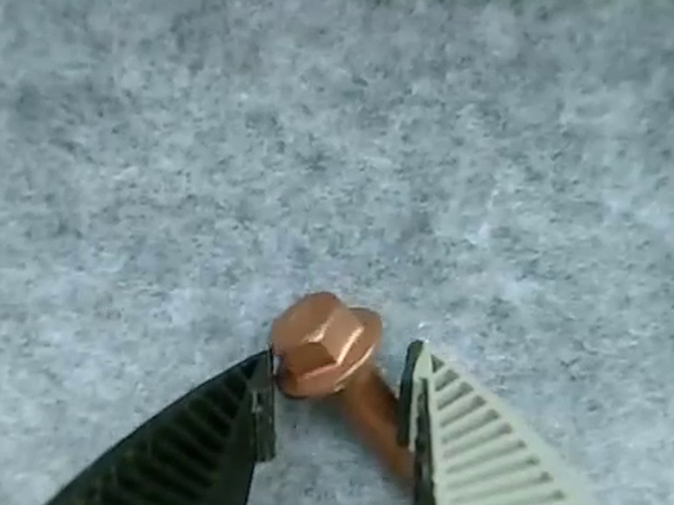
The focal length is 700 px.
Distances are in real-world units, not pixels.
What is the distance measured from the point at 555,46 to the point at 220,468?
0.085 m

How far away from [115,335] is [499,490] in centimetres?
6.6

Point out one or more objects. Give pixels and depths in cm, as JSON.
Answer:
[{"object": "copper hex-head bolt", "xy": [327, 343], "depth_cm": 11.0}]

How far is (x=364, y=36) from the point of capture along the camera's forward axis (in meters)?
0.110

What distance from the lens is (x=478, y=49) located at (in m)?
0.115

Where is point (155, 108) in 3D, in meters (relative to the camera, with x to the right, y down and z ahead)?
(-0.028, -0.022, 0.107)

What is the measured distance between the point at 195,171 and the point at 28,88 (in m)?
0.028

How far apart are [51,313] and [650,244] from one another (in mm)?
108

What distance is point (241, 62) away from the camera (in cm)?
10.8

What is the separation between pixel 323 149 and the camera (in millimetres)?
115

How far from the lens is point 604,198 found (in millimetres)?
128

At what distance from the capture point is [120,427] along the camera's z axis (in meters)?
0.122

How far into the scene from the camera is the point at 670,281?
13.6 centimetres

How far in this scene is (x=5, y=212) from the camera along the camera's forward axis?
10.8cm

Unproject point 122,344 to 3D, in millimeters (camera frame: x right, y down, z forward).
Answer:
(-37, 16, 118)

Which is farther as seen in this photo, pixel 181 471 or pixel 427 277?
pixel 427 277
